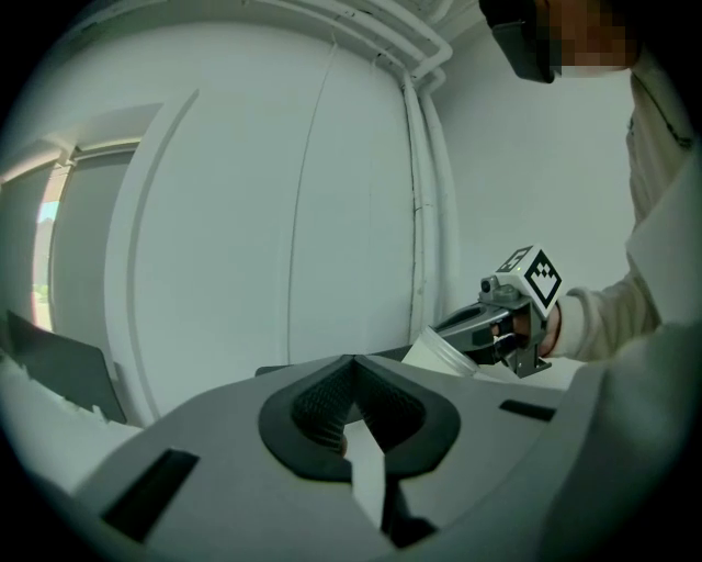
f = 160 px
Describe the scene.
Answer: A fisheye view shows a gripper with dark, textured fingers in the foreground of a pale room. On the right, a person in a light long-sleeved top holds a gripper-like device with a black-and-white marker cube on it, next to a white cylindrical object. Pipes run up the corner behind, and there is a window with shades on the left.
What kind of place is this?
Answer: It is an indoor room with plain pale walls and pipes running along a corner.
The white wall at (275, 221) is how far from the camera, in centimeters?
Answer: 44.0 centimetres
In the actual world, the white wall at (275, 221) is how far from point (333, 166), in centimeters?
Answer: 30.7 centimetres
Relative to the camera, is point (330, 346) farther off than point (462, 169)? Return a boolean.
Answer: false
